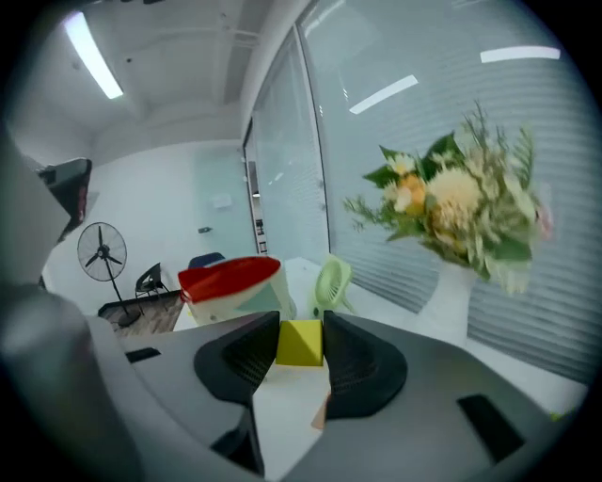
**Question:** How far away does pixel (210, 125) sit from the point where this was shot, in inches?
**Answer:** It's about 68 in away.

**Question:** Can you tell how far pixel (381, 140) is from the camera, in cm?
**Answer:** The camera is 31 cm from pixel (381, 140).

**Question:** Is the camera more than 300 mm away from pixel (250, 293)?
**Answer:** nope

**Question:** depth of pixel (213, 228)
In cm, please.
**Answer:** 208 cm.

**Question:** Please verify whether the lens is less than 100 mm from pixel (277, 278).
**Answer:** nope

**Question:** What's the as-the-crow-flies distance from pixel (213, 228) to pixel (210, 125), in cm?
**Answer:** Just about 174 cm.

